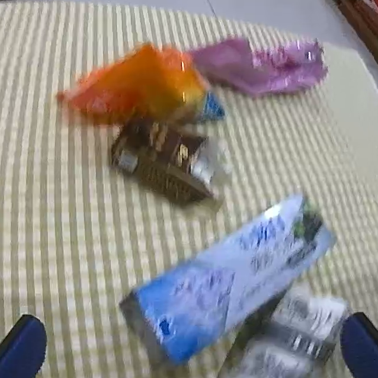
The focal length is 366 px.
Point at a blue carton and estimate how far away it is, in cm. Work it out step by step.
Pixel: (227, 278)
Endpoints: (209, 246), (253, 314)
Size in pixels = sqrt((253 - 209)^2 + (314 - 246)^2) = 81 px
Physical size: about 4.7 cm
Distance = focal length * physical size / size in pixels = 366 * 4.7 / 81 = 21.2 cm
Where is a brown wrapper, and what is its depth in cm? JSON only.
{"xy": [165, 163], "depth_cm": 24.7}
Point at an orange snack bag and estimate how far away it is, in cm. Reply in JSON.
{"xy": [139, 85], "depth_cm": 22.3}
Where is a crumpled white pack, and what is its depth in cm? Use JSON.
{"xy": [287, 352], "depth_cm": 19.6}
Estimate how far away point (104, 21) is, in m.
0.331
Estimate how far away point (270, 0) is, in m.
1.349
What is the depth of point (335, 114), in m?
0.372
